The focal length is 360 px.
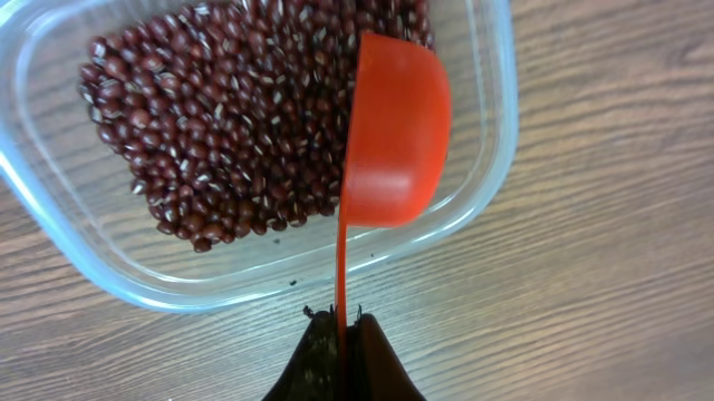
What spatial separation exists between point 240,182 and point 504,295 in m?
0.200

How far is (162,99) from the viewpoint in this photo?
0.142 m

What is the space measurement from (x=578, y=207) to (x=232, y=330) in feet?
0.781

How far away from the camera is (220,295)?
134 mm

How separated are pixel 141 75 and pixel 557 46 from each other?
0.198 m

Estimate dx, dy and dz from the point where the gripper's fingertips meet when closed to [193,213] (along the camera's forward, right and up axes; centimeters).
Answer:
(5.9, -6.8, 2.9)

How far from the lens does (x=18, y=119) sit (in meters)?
0.165

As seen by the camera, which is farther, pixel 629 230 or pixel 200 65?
pixel 629 230

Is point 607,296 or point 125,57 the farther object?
point 607,296

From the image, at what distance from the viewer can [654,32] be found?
0.194 metres

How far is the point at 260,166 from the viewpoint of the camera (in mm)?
157

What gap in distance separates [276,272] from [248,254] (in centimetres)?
2.1

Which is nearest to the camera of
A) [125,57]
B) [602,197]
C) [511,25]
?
[125,57]

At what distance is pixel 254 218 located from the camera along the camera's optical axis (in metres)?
0.158

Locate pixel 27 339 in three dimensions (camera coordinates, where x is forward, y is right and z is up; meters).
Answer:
(0.212, -0.193, -0.083)

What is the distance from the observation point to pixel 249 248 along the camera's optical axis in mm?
210

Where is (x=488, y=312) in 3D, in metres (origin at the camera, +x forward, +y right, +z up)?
(0.260, 0.097, -0.082)

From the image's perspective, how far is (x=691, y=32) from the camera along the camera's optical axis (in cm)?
19.8

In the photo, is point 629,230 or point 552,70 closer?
point 552,70

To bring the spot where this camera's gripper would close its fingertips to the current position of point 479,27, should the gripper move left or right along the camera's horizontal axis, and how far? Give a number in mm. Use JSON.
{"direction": "right", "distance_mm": 63}

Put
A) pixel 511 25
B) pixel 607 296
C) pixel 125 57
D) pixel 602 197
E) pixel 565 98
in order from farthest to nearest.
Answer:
pixel 607 296 → pixel 602 197 → pixel 565 98 → pixel 511 25 → pixel 125 57

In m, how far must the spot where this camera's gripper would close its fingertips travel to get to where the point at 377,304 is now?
0.152

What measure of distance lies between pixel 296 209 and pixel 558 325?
23.7 cm

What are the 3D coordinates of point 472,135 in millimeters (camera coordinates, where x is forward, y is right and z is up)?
(203, 66, 36)

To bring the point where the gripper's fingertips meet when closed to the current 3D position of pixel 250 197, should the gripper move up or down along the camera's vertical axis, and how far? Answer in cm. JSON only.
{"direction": "up", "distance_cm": 3.5}

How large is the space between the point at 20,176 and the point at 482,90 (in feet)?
0.642

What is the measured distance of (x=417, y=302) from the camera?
24.6 cm
